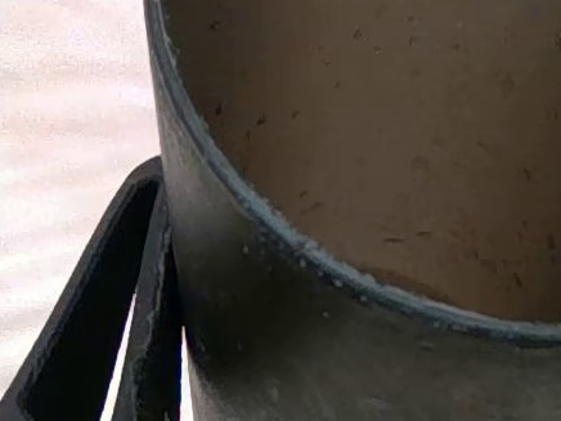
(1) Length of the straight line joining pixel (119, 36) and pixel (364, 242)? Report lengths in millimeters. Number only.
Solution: 281
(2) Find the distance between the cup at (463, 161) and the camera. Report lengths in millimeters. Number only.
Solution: 171
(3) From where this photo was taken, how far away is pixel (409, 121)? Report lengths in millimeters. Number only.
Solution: 170
